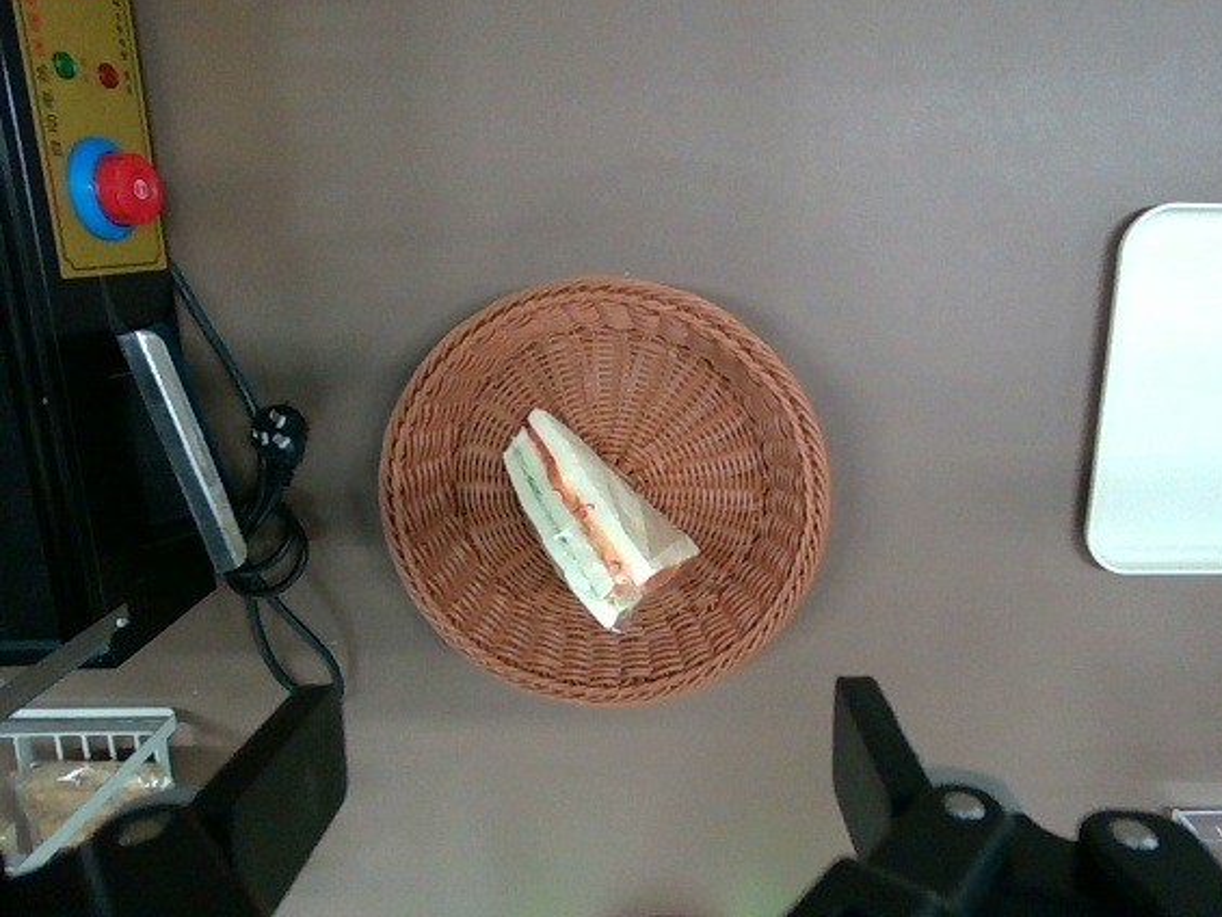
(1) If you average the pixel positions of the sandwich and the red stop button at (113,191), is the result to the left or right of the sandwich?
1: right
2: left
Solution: 2
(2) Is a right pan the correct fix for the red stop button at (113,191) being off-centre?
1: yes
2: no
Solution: 2
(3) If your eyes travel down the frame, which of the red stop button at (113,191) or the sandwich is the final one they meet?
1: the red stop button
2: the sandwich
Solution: 2
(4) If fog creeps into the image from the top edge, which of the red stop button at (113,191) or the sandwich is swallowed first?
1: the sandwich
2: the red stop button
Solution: 2
